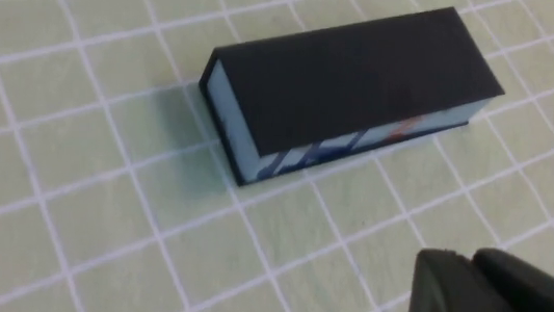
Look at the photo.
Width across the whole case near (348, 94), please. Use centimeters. About 7.4 centimetres.
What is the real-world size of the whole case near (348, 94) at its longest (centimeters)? About 16.8 centimetres.
